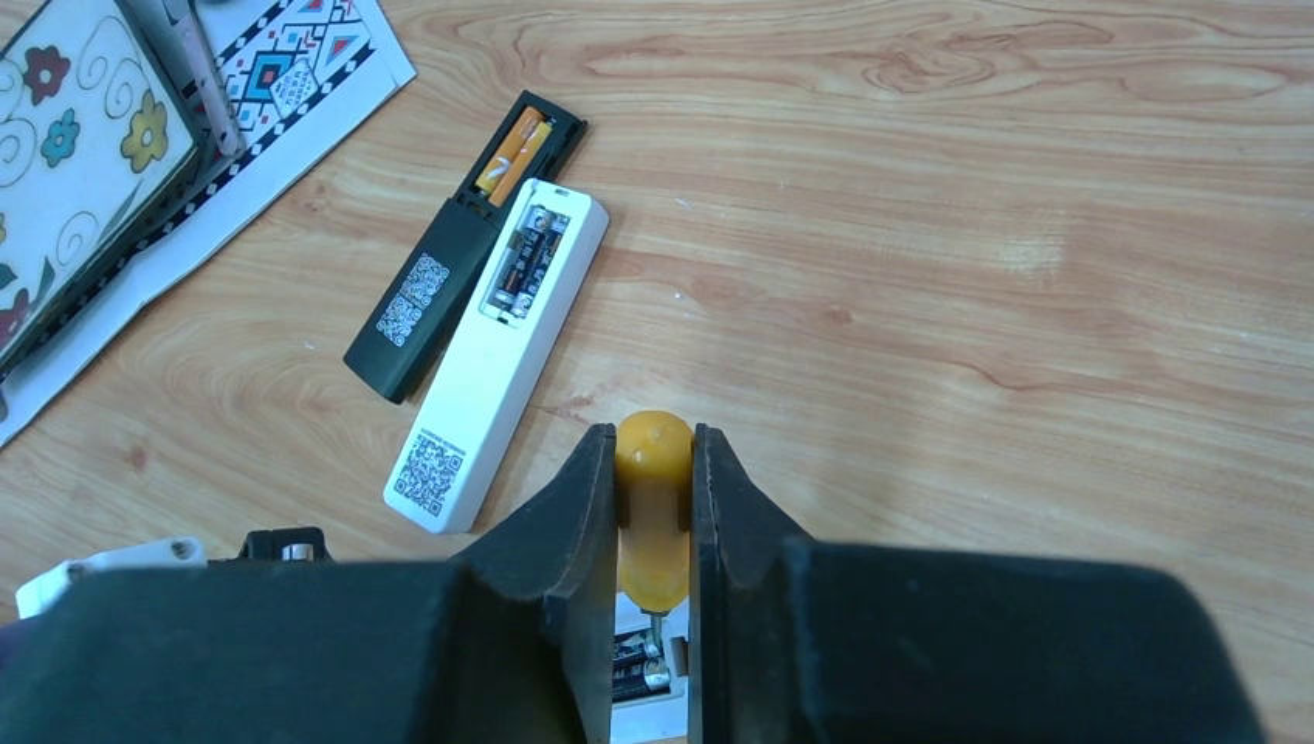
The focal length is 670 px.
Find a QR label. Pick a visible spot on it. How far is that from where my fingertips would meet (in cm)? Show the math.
Where the fingertips would meet: pixel (623, 449), depth ≈ 14.9 cm
QR label: pixel (436, 458), depth ≈ 26.6 cm
Ahead = object depth − fingertip depth = 26.6 − 14.9 = 11.7 cm
Right of the fingertips ≈ -8.0 cm
Down from the fingertips ≈ 1.8 cm
Total distance = √(ahead² + right² + down²) = √(11.7² + (-8.0)² + 1.8²) = 14.3 cm
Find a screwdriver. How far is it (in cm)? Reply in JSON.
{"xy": [654, 434], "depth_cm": 12.6}
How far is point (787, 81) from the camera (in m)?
0.269
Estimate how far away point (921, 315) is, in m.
0.234
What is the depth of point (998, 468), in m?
0.216
